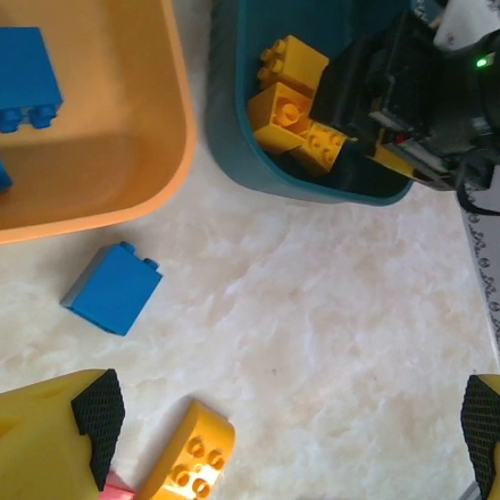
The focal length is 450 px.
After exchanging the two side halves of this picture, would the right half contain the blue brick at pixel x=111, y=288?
yes
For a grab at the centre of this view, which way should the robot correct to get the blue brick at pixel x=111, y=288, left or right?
left
